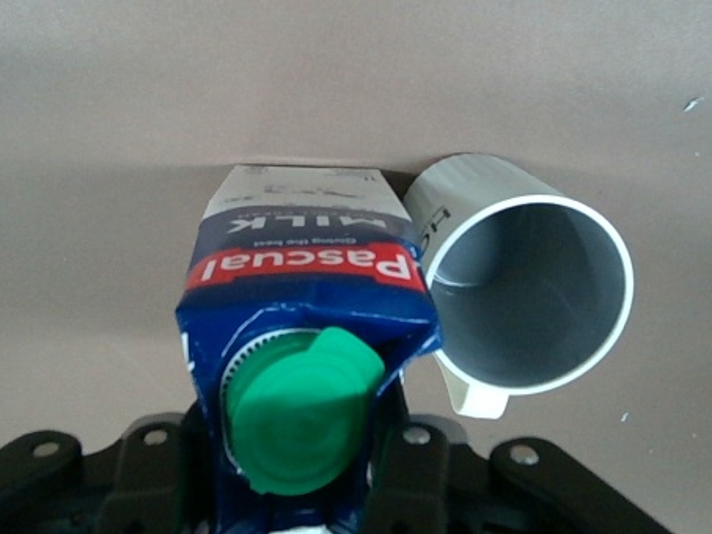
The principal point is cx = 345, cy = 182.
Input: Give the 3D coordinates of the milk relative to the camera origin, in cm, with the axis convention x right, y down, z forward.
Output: -1.0, 2.5, 13.2
